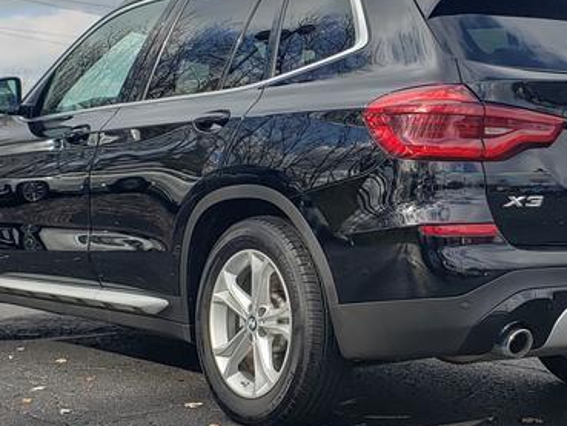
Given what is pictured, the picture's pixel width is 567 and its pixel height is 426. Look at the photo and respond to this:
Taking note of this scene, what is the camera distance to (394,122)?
157 inches

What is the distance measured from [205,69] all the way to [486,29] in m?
1.35

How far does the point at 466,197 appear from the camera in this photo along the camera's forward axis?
154 inches

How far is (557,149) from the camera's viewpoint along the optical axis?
4034 millimetres

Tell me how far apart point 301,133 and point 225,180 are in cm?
44

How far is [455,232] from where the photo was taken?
389 cm

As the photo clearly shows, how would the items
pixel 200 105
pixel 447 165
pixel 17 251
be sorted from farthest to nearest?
pixel 17 251
pixel 200 105
pixel 447 165

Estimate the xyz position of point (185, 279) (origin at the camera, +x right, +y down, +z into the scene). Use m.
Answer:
(-0.40, 0.27, 4.86)

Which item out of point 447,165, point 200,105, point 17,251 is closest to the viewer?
point 447,165

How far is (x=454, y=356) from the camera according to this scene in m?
4.00

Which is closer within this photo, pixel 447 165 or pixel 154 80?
pixel 447 165

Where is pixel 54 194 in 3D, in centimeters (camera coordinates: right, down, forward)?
(-110, -9, 570)

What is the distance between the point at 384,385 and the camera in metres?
5.52

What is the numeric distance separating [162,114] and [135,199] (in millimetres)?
383

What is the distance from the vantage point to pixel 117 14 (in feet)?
19.2

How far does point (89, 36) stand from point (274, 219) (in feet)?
6.60

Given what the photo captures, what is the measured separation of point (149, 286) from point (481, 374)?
1787mm

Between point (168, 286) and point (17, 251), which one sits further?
point (17, 251)

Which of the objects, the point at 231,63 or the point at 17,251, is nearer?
the point at 231,63

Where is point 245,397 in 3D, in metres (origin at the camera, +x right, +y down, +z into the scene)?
(-0.15, 0.70, 4.53)

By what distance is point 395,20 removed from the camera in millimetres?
4289

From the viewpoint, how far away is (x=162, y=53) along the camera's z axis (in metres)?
5.37

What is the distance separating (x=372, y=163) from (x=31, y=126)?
2.55m
